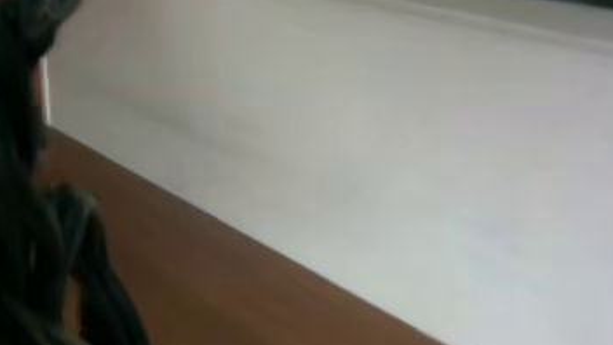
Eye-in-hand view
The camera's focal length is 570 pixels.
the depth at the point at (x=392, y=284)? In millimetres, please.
727 mm.
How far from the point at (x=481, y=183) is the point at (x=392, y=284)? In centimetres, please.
17.9 cm.
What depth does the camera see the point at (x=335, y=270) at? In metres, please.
0.773 m.
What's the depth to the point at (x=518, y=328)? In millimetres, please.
649 mm.
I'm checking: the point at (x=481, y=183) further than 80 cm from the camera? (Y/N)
N.
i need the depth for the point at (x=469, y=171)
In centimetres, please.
63.0 cm.
